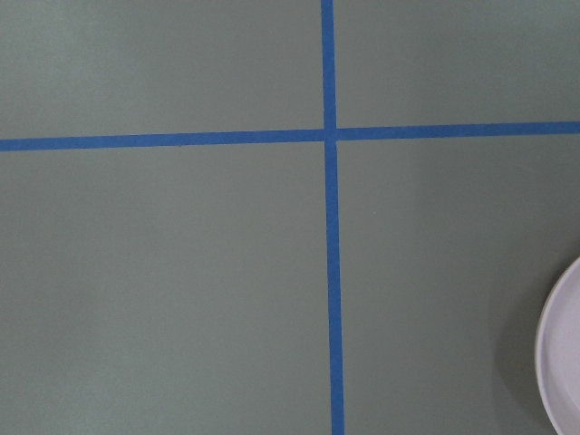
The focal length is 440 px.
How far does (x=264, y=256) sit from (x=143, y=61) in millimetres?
180

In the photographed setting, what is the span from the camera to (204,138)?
343mm

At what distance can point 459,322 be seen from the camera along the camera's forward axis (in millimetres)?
337

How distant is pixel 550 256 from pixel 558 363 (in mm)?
80

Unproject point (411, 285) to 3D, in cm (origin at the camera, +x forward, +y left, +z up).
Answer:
(33.9, -6.4, -5.2)

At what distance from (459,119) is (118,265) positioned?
0.286m

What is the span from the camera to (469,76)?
13.63 inches

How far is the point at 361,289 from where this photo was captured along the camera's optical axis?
1.110ft

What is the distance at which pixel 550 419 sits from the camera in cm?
30.6

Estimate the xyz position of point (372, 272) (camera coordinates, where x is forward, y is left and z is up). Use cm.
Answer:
(33.9, -3.4, -4.2)

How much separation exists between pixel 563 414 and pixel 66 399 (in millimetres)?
370

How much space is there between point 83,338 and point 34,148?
0.499 feet

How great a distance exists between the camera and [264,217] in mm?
341

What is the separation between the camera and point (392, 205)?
34.2 centimetres

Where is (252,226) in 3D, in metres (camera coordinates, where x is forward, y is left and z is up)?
(0.340, 0.058, -0.007)

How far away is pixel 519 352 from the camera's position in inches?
13.23

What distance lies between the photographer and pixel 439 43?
34.7 centimetres

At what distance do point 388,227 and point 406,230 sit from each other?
0.014 meters
